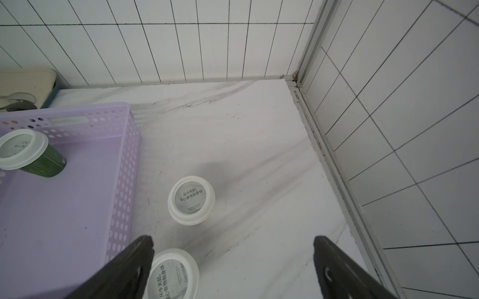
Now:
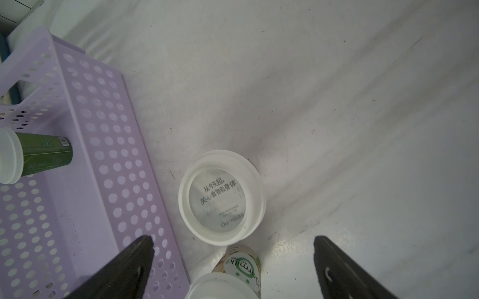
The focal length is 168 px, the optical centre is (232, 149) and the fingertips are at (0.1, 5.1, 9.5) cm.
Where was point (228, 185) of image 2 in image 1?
[198, 192]
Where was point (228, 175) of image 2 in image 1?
[200, 187]
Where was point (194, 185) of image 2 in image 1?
[179, 190]
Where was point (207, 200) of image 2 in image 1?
[183, 200]
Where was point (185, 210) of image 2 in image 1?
[172, 201]
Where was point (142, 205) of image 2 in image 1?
[124, 211]
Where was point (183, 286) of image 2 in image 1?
out of view
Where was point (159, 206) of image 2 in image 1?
[129, 219]
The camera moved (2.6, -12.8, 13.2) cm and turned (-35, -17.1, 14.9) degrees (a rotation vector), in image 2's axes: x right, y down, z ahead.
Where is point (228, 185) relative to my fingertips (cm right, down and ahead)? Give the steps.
In image 1: (198, 192)
Lens distortion: small
Corrected for the turn = (198, 192) rotated by (35, 17.1, -14.9) degrees = (248, 87)
Shift in y = 87 - 185 = -98 px
Pixels from centre = 87 - 149 = -62 px
Depth = (focal length * move down - pixels from centre * move ahead) / shift = (168 * (-12.8) - (-62) * 13.2) / (-98) = (-2150.4 - (-818.4)) / (-98) = -1332 / (-98) = 13.6 cm
Right of the camera: about -0.3 cm
Down from the camera: about 2.7 cm
Offset = (right, down, depth) - fingertips = (-0.3, 2.7, 13.6) - (0.1, 5.1, 9.5) = (-0.4, -2.4, 4.1) cm
Between the fingers? no
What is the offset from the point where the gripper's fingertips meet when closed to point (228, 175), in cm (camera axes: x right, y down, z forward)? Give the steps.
In image 1: (200, 187)
Lens distortion: small
Corrected for the turn = (200, 187) rotated by (35, 17.1, -14.9) degrees = (248, 81)
Shift in y = 81 - 175 = -94 px
Pixels from centre = 81 - 149 = -68 px
Depth = (focal length * move down - pixels from centre * move ahead) / shift = (168 * (-12.8) - (-68) * 13.2) / (-94) = (-2150.4 - (-897.6)) / (-94) = -1252.8 / (-94) = 13.3 cm
Right of the camera = (x - centre x) * depth / focal length = (228 - 232) * 13.3 / 168 = -0.3 cm
Down from the camera = (y - centre y) * depth / focal length = (175 - 149) * 13.3 / 168 = 2.1 cm
Offset = (right, down, depth) - fingertips = (-0.3, 2.1, 13.3) - (0.1, 5.1, 9.5) = (-0.4, -3.0, 3.8) cm
Between the fingers? no
